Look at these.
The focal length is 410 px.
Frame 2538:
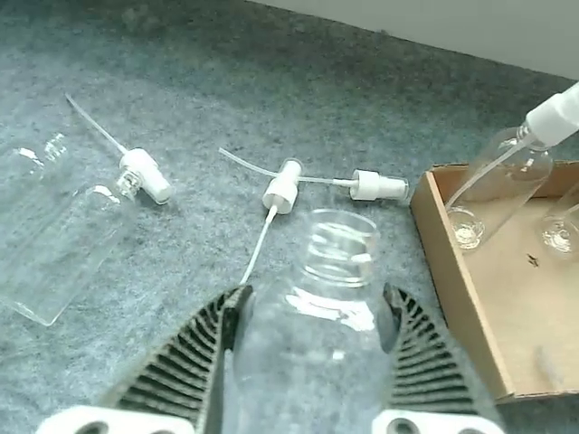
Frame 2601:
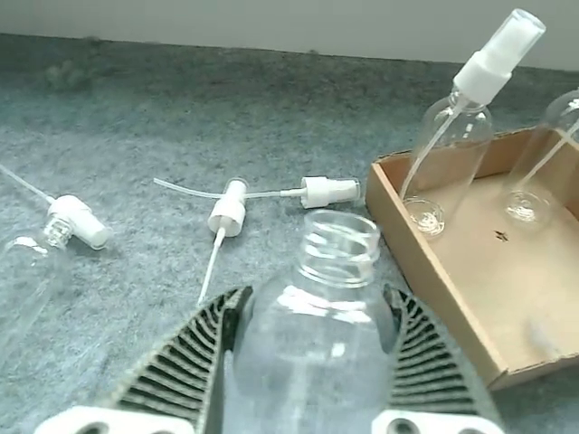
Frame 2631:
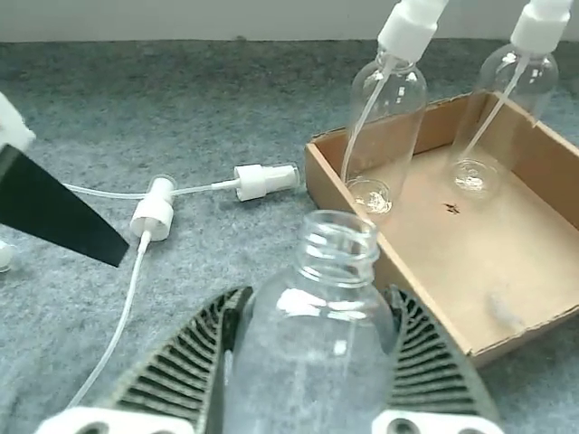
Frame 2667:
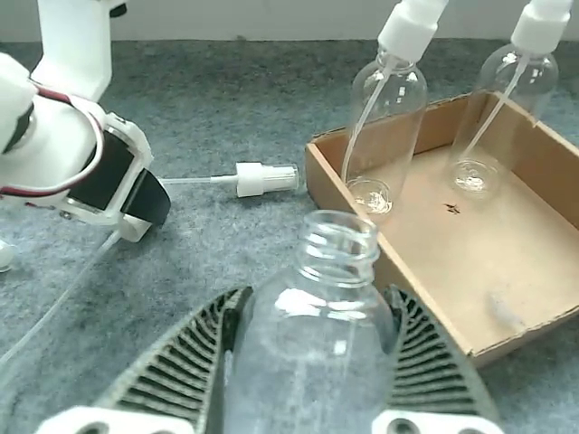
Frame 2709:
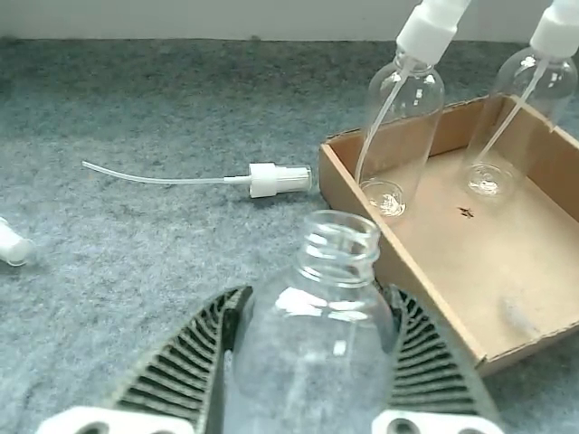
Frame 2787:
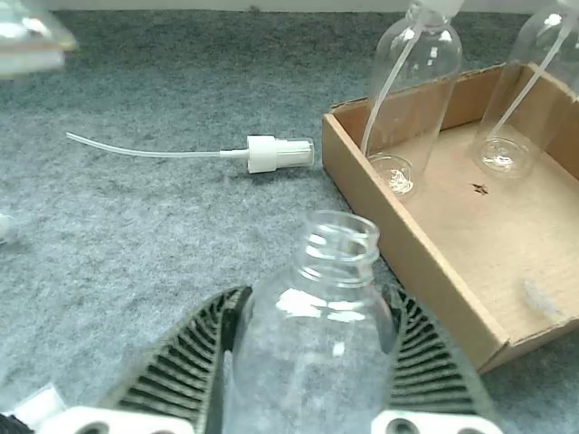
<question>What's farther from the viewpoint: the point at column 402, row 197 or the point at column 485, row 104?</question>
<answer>The point at column 485, row 104</answer>
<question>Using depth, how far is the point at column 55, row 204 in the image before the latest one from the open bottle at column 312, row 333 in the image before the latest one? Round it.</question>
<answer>24 centimeters</answer>
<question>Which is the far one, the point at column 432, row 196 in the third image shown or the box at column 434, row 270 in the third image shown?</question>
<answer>The point at column 432, row 196 in the third image shown</answer>
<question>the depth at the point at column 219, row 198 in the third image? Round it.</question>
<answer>28 centimeters</answer>
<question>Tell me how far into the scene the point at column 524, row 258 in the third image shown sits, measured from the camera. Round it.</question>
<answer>25 centimeters</answer>
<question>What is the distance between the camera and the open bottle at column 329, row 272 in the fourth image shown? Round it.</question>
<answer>11 centimeters</answer>
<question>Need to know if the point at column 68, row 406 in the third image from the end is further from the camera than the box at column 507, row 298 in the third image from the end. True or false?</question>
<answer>False</answer>
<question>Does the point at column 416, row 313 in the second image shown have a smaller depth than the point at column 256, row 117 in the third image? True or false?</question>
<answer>True</answer>
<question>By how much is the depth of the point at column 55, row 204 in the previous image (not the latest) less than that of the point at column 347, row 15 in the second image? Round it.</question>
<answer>15 centimeters</answer>
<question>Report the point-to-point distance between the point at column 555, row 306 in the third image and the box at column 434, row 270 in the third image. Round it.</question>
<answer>7 centimeters</answer>
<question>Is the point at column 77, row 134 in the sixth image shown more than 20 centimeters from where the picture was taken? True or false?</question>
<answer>True</answer>
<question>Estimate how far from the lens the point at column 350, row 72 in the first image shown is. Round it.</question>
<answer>41 centimeters</answer>
